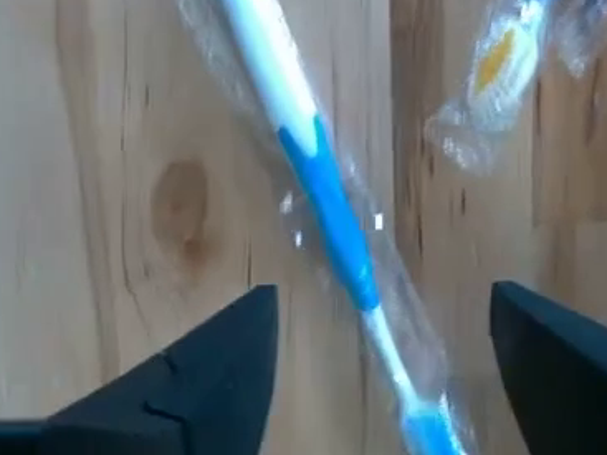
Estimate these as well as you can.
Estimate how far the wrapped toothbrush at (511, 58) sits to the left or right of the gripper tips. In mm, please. 40 millimetres to the right.
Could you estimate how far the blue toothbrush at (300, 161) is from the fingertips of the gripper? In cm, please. 6.4 centimetres.
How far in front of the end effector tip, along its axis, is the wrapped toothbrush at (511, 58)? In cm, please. 7.0 centimetres.
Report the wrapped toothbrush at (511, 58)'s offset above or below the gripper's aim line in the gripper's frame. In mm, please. 42 millimetres up.
